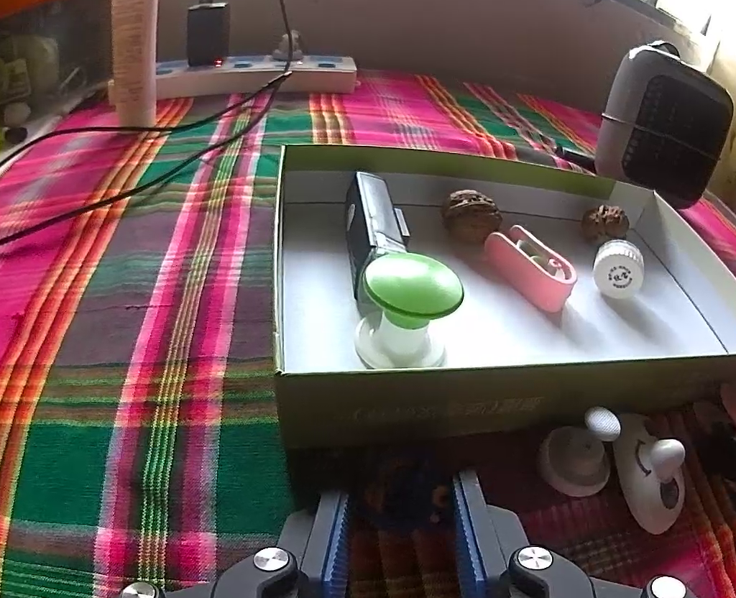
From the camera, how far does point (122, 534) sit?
0.333ft

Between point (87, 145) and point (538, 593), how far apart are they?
0.388 metres

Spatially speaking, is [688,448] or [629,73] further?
[629,73]

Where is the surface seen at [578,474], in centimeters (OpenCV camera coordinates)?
(6.5, 5.3, 11.8)

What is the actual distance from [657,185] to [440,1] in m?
0.398

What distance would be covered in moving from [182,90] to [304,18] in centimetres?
23.3

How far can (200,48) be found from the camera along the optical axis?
1.233 ft

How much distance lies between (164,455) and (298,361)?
2.23 inches

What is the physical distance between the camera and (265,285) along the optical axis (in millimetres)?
185

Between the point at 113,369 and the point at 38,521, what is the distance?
63mm

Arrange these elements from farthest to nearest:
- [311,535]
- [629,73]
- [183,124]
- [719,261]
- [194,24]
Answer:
[194,24] > [183,124] > [629,73] > [719,261] > [311,535]

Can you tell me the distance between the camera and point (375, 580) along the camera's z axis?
4.03 inches

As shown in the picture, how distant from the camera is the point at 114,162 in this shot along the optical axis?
0.265 meters

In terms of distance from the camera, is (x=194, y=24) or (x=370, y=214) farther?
(x=194, y=24)

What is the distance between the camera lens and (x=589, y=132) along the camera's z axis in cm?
47.1

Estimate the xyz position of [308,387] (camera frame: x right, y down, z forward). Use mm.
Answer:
(-15, 22, 109)

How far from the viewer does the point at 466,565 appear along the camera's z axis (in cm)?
7.5

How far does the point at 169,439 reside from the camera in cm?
12.7

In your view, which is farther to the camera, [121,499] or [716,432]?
[716,432]

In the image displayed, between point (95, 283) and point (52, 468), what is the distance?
9.2 centimetres

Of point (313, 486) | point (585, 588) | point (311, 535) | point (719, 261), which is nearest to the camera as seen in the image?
point (585, 588)

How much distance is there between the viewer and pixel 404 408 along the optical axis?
0.121m

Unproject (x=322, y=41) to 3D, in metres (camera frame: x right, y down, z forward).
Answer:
(-0.067, -0.354, 0.530)
